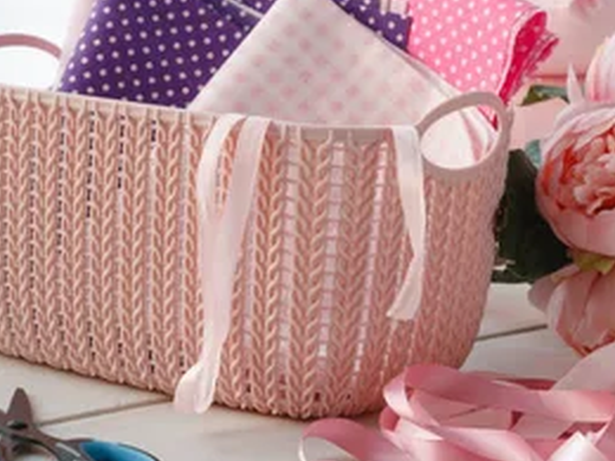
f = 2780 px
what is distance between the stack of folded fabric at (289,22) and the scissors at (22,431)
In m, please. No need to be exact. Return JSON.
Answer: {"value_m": 0.3}
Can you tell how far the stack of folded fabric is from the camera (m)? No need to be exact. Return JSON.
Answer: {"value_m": 1.5}
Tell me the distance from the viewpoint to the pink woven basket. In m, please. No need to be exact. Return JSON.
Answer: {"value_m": 1.5}
